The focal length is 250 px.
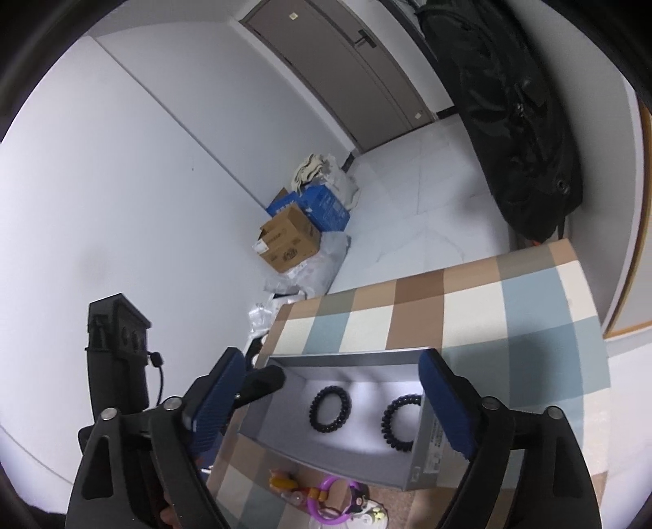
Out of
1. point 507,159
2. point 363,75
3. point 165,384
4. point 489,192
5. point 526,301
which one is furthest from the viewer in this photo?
point 363,75

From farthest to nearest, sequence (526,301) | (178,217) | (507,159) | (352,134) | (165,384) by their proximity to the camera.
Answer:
(352,134) > (178,217) > (165,384) > (507,159) > (526,301)

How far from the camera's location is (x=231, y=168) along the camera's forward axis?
1246mm

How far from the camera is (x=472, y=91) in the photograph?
0.701 ft

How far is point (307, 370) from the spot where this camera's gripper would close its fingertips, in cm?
15.0

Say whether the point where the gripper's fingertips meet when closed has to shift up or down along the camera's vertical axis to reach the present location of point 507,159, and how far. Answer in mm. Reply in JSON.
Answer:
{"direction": "up", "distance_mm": 214}

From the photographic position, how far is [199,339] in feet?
3.194

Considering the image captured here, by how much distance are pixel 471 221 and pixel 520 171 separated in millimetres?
682

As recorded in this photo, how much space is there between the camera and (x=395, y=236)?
1131 mm

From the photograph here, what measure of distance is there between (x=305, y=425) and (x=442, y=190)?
122.8cm

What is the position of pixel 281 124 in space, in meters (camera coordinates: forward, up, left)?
(1.642, 1.230, 0.402)

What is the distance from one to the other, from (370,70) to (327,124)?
2.397 ft

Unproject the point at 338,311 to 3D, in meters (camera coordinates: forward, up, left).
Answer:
(0.348, -0.040, -0.007)

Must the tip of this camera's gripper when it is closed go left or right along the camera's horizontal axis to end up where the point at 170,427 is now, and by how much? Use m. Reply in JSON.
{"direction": "left", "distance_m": 0.049}

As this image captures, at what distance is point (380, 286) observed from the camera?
1.071 ft

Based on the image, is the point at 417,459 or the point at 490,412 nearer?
the point at 490,412

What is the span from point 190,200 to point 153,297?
0.500 metres

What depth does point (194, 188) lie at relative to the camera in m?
1.054

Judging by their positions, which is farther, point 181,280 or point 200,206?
point 200,206

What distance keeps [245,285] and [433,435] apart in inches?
47.07

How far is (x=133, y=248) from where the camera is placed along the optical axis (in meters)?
0.798

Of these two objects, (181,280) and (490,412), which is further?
(181,280)

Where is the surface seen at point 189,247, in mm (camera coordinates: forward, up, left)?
(1007, 160, 658)

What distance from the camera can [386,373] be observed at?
0.209m

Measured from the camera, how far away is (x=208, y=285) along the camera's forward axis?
41.65 inches

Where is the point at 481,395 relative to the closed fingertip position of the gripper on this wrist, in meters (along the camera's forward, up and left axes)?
(0.032, -0.054, -0.117)

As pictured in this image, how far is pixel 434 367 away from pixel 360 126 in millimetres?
2594
